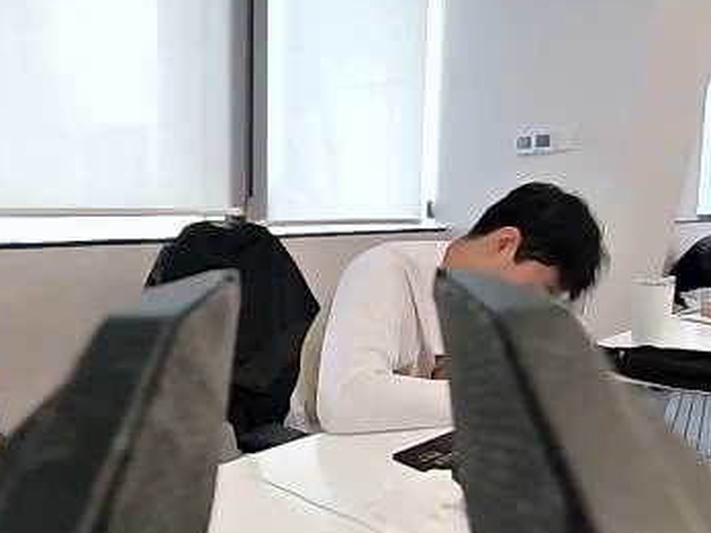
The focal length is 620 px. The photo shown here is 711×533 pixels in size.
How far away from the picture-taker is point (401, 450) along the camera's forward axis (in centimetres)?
88.9

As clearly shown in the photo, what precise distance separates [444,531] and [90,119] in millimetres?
1617

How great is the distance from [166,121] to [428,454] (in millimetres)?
1511

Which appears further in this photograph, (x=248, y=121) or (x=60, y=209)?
(x=248, y=121)

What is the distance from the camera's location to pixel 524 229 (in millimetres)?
1125

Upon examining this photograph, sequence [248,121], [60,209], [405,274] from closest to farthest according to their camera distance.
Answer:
1. [405,274]
2. [60,209]
3. [248,121]

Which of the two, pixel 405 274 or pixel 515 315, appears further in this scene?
pixel 405 274

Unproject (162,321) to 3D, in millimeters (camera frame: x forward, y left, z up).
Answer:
(74, 24, -7)

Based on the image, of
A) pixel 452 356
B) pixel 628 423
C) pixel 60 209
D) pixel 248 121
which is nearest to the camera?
pixel 628 423

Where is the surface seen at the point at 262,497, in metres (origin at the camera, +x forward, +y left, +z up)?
(0.730, 0.111, -0.274)

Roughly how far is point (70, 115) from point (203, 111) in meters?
0.446

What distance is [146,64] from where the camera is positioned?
6.271 ft

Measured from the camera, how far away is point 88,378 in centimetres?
6.8

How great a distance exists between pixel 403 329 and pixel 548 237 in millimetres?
299

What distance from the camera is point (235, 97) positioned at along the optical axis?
2.145m

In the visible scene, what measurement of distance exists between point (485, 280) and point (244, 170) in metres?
2.191

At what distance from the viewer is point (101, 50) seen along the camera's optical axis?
5.947 ft

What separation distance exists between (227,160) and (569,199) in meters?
1.343

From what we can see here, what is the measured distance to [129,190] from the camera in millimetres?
1922

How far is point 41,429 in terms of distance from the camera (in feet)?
0.203

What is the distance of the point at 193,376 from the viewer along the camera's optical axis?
0.251 feet

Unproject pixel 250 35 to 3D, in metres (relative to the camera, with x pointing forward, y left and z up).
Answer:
(2.139, 0.368, 0.804)

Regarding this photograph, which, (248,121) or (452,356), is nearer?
(452,356)
